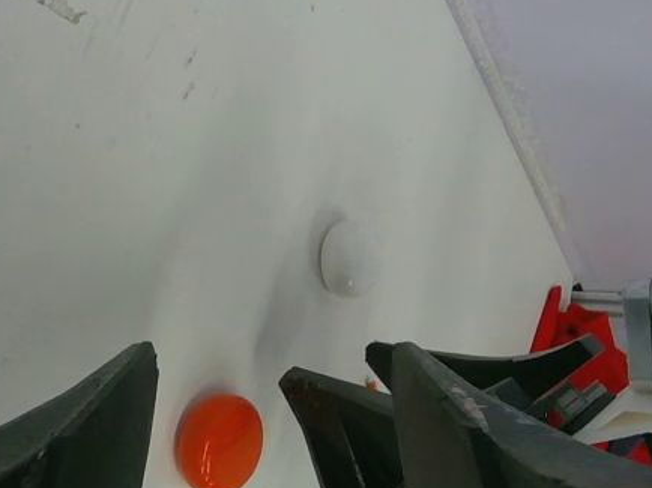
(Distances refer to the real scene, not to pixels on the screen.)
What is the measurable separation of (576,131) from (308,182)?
398 mm

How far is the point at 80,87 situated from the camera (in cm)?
22.6

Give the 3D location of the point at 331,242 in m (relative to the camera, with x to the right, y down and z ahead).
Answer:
(0.003, -0.001, 0.358)

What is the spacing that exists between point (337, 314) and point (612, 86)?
14.44 inches

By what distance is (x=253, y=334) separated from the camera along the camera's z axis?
0.312 meters

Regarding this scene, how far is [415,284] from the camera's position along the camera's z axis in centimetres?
47.3

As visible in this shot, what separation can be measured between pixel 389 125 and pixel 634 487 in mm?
388

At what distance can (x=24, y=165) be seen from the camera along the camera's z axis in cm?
20.7

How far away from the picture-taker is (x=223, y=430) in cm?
27.0

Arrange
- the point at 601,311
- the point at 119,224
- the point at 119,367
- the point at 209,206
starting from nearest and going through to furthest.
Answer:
the point at 119,367 < the point at 119,224 < the point at 209,206 < the point at 601,311

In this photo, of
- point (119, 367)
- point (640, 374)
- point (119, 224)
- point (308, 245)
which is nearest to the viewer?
point (119, 367)

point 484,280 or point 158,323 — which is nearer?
point 158,323

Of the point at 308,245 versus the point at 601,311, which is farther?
the point at 601,311

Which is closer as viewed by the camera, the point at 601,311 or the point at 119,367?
the point at 119,367

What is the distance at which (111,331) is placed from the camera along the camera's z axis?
0.237m

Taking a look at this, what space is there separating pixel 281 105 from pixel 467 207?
28.4 cm

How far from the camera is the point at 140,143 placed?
0.821 feet

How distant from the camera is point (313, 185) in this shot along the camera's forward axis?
357 millimetres

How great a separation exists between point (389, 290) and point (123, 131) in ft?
0.820

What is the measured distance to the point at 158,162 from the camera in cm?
25.8

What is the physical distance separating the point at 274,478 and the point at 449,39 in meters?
0.389

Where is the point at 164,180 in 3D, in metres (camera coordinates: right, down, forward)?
(-0.073, -0.028, 0.261)

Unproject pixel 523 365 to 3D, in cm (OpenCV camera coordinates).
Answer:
(9.4, 5.8, 28.4)
